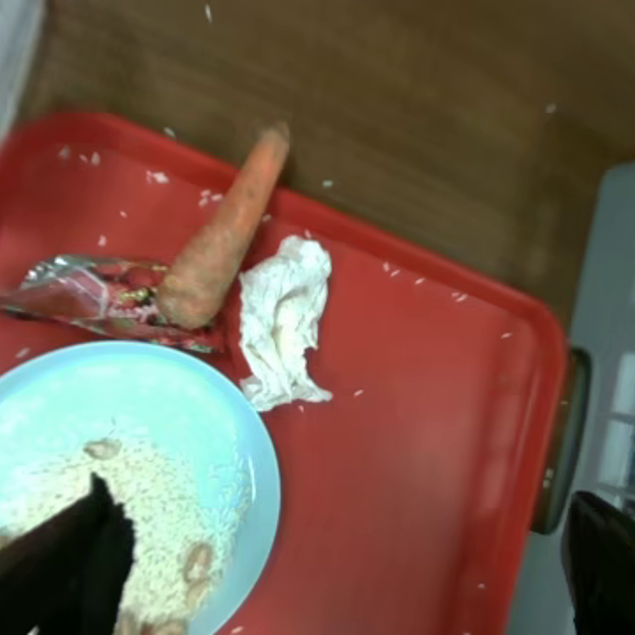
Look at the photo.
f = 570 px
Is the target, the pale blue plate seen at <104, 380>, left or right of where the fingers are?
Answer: left
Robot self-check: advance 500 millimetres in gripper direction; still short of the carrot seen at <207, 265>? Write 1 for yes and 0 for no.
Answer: 0
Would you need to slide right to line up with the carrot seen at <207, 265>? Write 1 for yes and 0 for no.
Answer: 0
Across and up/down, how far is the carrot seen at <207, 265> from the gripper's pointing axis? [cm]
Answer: left by 7.5 centimetres, down by 3.8 centimetres
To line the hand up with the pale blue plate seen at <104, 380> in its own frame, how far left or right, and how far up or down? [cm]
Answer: left by 13.2 centimetres, down by 9.5 centimetres
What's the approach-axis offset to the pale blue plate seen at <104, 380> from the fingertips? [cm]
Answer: 19.5 centimetres
